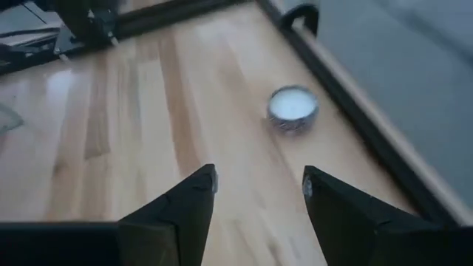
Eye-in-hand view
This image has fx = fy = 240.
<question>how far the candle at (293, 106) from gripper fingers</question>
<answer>Approx. 20.6 centimetres.</answer>
